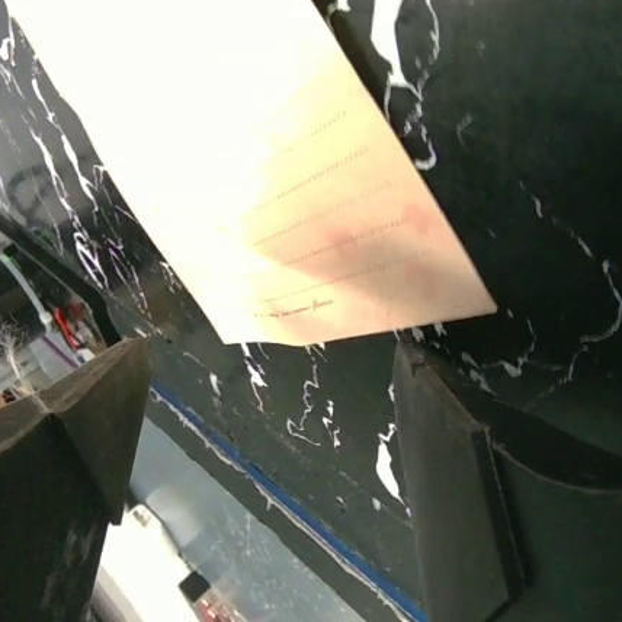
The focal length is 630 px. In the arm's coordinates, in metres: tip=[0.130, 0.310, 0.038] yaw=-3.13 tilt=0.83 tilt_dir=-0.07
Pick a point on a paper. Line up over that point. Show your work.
Paper: pixel (284, 207)
Going straight down, the gripper lands at: (342, 299)
Offset right in the image: about -0.021 m
Offset up in the image: about 0.018 m
Image right, in the arm's axes = (cos(yaw), sin(yaw)) = (cos(-3.13), sin(-3.13)) = (-1.000, -0.012)
Image up, in the arm's axes = (-sin(yaw), cos(yaw)) = (0.012, -1.000)
Move = offset right * image right + offset up * image up = -0.021 * (-1.000, -0.012) + 0.018 * (0.012, -1.000) = (0.021, -0.018) m
New position = tip + move = (0.130, 0.310) + (0.021, -0.018) = (0.151, 0.292) m
Distance to move = sqrt(0.021^2 + (-0.018)^2) = 0.028 m
Lined up already (within 0.02 m)? 0.028 >= 0.02, so no
